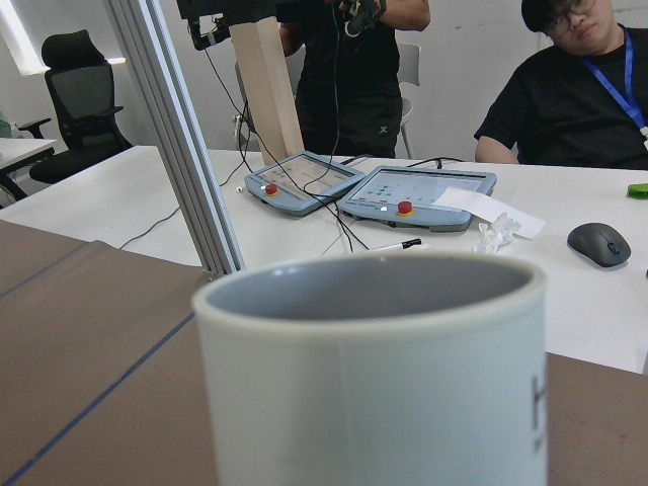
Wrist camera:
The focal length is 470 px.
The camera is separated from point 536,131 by 129.0 cm.
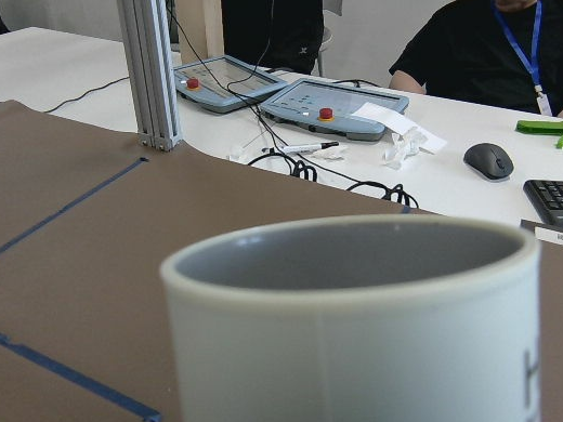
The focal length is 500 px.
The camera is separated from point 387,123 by 105.9 cm.
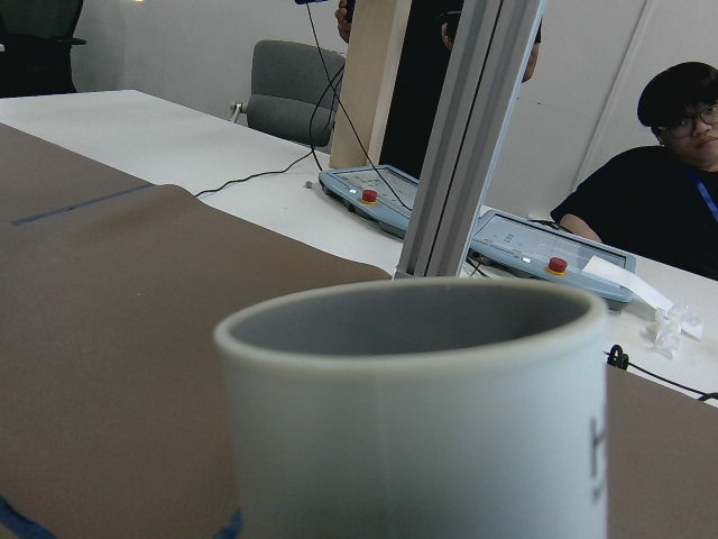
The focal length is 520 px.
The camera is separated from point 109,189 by 66.2 cm.
